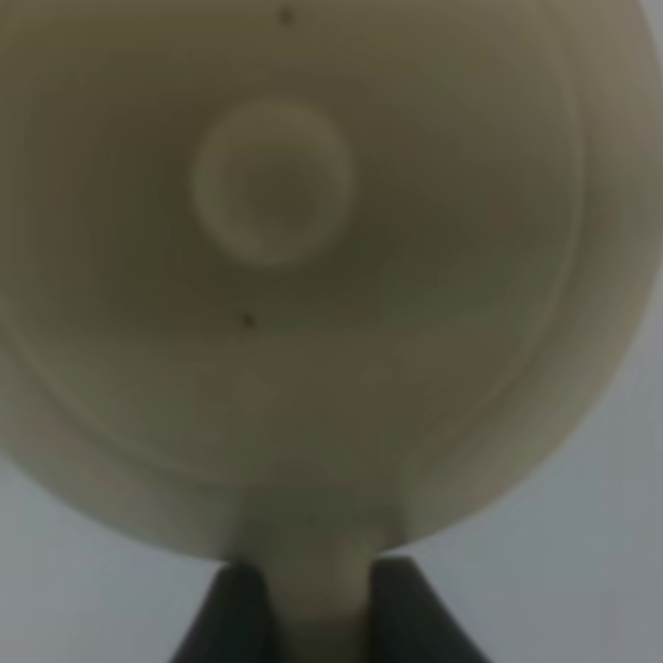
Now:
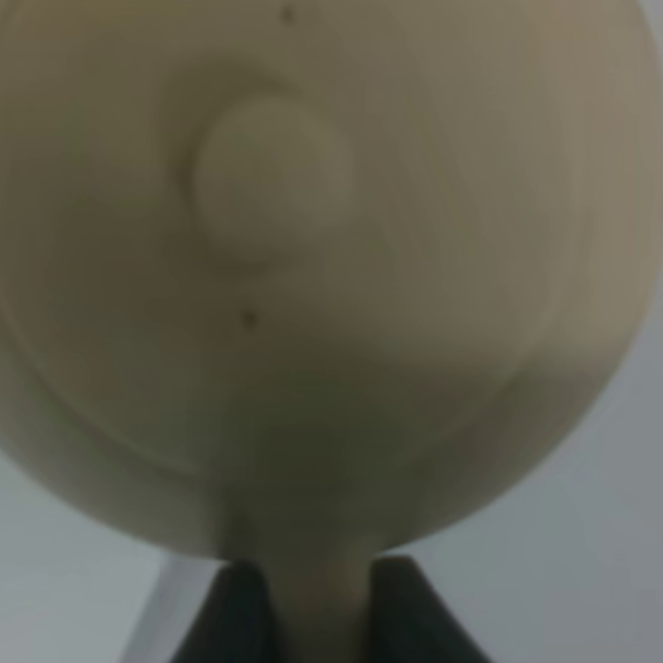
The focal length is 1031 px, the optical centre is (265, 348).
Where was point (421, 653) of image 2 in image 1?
on the gripper
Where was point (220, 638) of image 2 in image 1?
on the gripper
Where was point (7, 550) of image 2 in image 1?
out of view
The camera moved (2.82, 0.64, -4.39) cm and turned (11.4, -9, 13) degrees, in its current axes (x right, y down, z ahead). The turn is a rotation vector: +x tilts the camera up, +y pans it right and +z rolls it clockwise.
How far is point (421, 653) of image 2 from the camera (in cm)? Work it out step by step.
In image 1: it moves with the camera, so can't triangulate
Depth by eye ≈ 9.3 cm
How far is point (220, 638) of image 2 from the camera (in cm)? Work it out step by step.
In image 1: it moves with the camera, so can't triangulate
Depth by eye ≈ 9.7 cm
